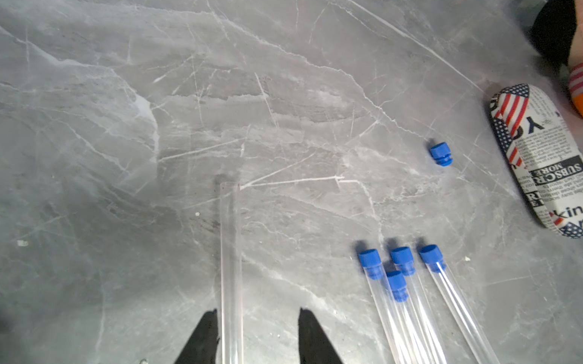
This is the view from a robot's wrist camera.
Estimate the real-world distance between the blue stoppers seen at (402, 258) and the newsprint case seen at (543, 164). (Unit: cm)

Around 19.0 cm

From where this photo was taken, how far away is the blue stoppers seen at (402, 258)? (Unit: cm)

Around 22.3 cm

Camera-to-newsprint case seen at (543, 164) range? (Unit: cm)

Around 28.8 cm

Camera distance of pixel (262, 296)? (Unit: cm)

Around 18.8 cm

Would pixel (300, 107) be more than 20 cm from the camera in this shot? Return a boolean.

True

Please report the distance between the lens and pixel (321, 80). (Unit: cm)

Around 25.2 cm

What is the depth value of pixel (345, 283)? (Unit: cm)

Around 21.4 cm

